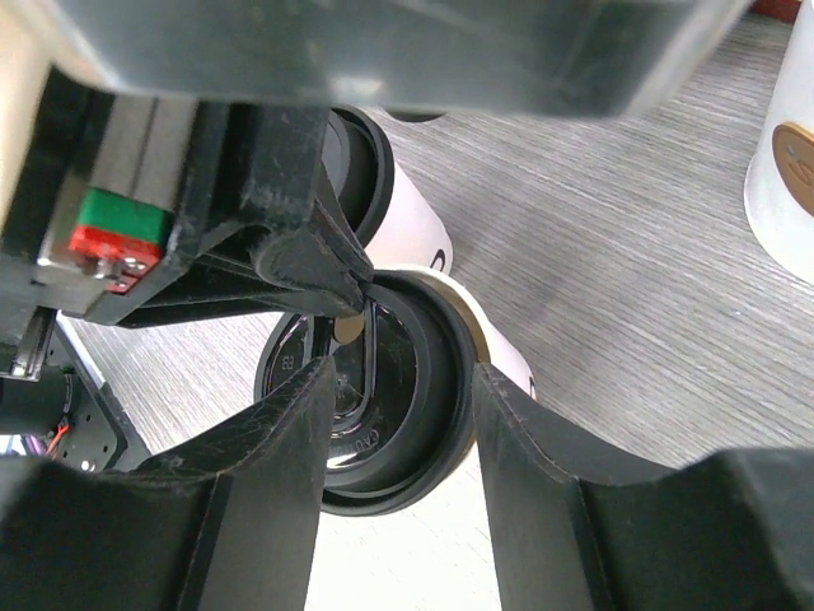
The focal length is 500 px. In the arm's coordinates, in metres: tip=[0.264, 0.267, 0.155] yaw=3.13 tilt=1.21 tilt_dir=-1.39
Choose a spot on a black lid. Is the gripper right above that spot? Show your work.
Black lid: at (402, 420)
Where the gripper would land: (414, 370)
Gap right in the picture ≈ -0.004 m
Gap up in the picture ≈ -0.016 m
Picture right, in the arm's axes = (cos(yaw), sin(yaw)) = (cos(3.13), sin(3.13)) = (-1.000, 0.012)
Picture up, in the arm's axes = (-sin(yaw), cos(yaw)) = (-0.012, -1.000)
Move = gap right × picture right + gap up × picture up = -0.004 × (-1.000, 0.012) + (-0.016) × (-0.012, -1.000) = (0.004, 0.016) m
Goal = tip + move = (0.264, 0.267) + (0.004, 0.016) = (0.268, 0.283) m
Length of the move = √(0.004² + 0.016²) = 0.016 m
Lined up (within 0.02 m)? 0.016 < 0.02, so yes
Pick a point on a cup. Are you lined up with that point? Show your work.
Cup: at (779, 190)
Where the gripper would land: (414, 370)
Gap right in the picture ≈ 0.119 m
Gap up in the picture ≈ 0.070 m
Picture right, in the arm's axes = (cos(yaw), sin(yaw)) = (cos(3.13), sin(3.13)) = (-1.000, 0.012)
Picture up, in the arm's axes = (-sin(yaw), cos(yaw)) = (-0.012, -1.000)
Move = gap right × picture right + gap up × picture up = 0.119 × (-1.000, 0.012) + 0.070 × (-0.012, -1.000) = (-0.120, -0.069) m
Goal = tip + move = (0.264, 0.267) + (-0.120, -0.069) = (0.144, 0.198) m
Length of the move = √((-0.120)² + (-0.069)²) = 0.138 m
Lined up (within 0.02 m)? 0.138 ≥ 0.02, so no
